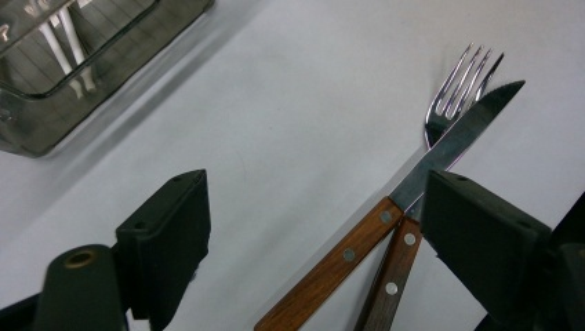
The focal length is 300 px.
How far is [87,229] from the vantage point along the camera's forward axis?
165mm

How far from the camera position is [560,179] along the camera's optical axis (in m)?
0.170

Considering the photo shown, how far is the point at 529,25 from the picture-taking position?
0.621 ft

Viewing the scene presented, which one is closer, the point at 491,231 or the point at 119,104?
the point at 491,231

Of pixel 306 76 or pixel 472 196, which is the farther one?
pixel 306 76

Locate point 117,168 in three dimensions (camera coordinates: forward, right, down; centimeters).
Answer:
(17.2, -10.1, 0.2)

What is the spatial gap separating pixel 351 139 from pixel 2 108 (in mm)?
170

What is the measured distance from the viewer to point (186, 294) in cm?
15.8

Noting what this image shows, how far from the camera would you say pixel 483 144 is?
0.174 m

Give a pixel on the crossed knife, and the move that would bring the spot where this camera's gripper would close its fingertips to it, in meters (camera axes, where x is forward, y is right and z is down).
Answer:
(385, 213), offset (0.047, 0.041, 0.018)

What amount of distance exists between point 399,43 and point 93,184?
0.663 feet

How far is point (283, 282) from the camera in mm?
159

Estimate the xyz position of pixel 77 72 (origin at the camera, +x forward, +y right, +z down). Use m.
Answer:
(0.150, -0.108, -0.047)

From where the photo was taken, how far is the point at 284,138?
175 millimetres

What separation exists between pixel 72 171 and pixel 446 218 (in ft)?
0.630

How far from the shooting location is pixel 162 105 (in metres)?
0.180

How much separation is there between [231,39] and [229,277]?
5.63 inches
